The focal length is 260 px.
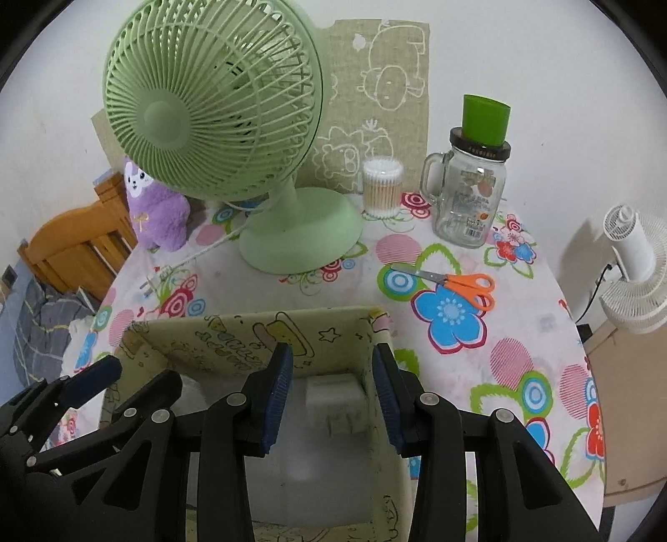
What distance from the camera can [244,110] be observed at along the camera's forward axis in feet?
0.409

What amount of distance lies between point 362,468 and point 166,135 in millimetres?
288

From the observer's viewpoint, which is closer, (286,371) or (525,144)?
(286,371)

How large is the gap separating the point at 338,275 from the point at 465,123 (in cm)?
22.4

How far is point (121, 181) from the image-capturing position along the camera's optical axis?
13.81 inches

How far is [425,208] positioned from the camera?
363 millimetres

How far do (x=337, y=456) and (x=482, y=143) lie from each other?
31.8 cm

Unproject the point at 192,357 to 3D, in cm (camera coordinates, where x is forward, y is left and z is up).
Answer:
(18.1, 11.3, -5.8)

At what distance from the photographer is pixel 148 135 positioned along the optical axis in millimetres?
132

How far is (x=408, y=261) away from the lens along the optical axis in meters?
0.296

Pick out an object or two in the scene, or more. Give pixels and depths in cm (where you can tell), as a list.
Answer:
- white fan (634, 271)
- smaller white plug charger (334, 394): 17.9 cm
- yellow cartoon-print storage box (234, 334): 15.8 cm

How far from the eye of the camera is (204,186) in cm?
18.4

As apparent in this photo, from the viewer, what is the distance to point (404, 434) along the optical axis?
6.5 centimetres

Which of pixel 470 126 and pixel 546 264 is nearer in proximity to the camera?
pixel 470 126

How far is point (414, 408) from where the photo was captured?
0.071 metres

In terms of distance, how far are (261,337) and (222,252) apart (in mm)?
232

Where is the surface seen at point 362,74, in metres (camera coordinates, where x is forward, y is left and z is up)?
(0.259, -0.042, 0.285)

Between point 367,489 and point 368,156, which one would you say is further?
point 368,156
